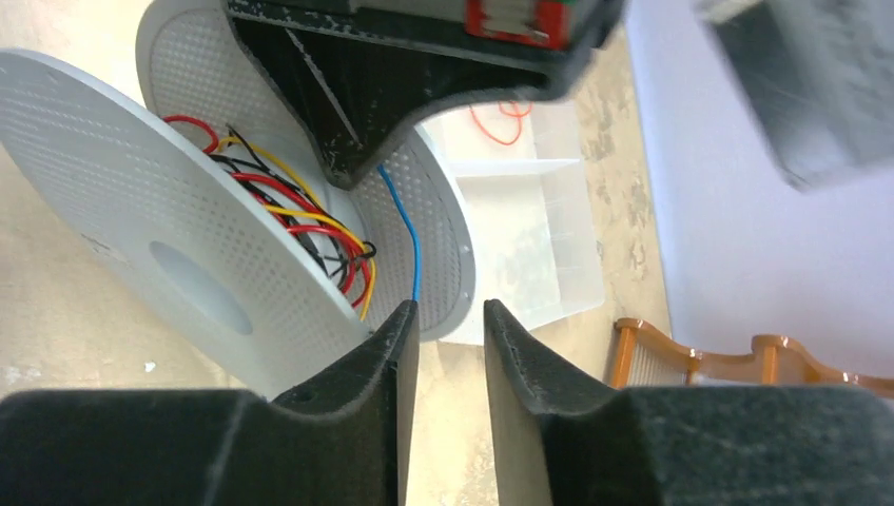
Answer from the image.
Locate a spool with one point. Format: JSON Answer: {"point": [95, 190]}
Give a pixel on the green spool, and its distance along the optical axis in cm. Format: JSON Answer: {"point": null, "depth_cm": null}
